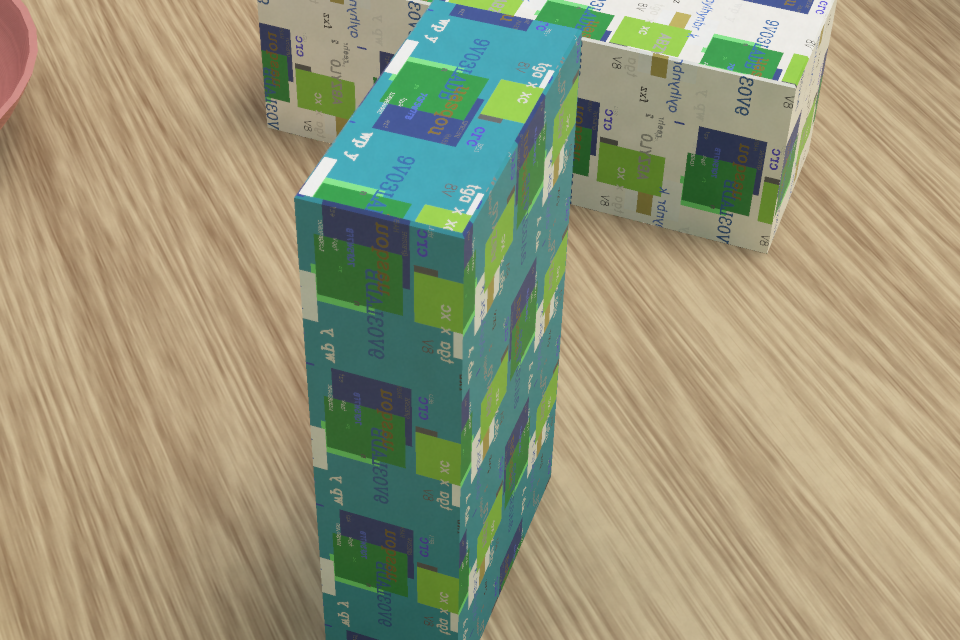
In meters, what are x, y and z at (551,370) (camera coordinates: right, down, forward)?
(0.021, 0.015, 0.487)

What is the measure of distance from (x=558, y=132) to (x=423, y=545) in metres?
0.111

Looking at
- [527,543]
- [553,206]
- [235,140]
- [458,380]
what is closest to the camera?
[458,380]

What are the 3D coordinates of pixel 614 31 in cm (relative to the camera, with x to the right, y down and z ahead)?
(4.7, -10.0, 58.4)

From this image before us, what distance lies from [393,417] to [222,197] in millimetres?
250

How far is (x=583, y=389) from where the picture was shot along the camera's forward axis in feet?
1.833

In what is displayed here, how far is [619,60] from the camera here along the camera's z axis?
1.904 feet

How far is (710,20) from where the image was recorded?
0.590 metres

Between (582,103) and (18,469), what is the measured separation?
231 millimetres

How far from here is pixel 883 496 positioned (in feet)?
1.726

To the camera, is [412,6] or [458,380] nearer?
[458,380]

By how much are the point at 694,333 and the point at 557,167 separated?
6.57 inches

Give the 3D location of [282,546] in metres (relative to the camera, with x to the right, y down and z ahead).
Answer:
(-0.060, 0.068, 0.507)

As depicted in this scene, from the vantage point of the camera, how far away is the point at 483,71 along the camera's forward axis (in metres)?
0.402

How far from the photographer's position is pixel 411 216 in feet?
1.184

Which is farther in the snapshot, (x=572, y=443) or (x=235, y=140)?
(x=235, y=140)

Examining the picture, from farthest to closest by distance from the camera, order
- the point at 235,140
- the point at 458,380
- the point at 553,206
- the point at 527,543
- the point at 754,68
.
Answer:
the point at 235,140 > the point at 754,68 > the point at 527,543 > the point at 553,206 > the point at 458,380

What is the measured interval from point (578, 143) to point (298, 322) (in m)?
0.122

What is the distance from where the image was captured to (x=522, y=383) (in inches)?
17.78

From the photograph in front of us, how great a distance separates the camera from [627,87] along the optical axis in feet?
1.924

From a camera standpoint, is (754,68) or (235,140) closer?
(754,68)

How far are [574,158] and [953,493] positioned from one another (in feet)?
0.601

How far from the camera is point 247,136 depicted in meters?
0.658
